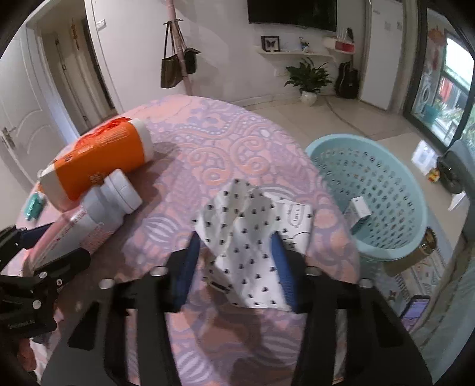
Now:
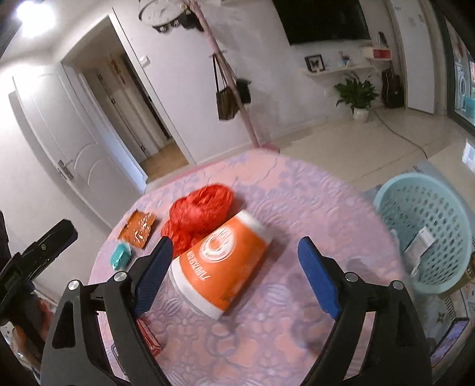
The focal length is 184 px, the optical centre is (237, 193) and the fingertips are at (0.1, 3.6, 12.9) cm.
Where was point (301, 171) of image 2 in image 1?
[215, 107]
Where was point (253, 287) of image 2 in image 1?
[136, 223]
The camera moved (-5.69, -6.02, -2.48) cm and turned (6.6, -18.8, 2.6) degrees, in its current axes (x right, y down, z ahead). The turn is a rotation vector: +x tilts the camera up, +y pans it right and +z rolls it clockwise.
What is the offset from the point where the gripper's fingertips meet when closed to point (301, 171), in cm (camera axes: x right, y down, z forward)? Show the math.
Match in image 1: (215, 107)
Lens distortion: too large to triangulate
Depth by eye ≈ 28.0 cm
Right of the camera ≈ 10.3 cm
Down from the camera ≈ -3.4 cm
From the fingertips = (right, down, depth) − fingertips = (10.3, -3.4, 28.0) − (0.1, 3.6, 12.9) = (10.2, -7.0, 15.1) cm
Between the fingers? no
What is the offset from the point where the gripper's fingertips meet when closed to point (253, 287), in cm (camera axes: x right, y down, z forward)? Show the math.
Match in image 1: (136, 223)
Lens distortion: too large to triangulate
Depth by eye ≈ 18.9 cm
Right of the camera ≈ 1.8 cm
Down from the camera ≈ 10.7 cm
From the fingertips = (right, down, depth) − fingertips = (1.8, 10.7, 18.9) − (0.1, 3.6, 12.9) = (1.7, 7.1, 6.0) cm
Between the fingers? no
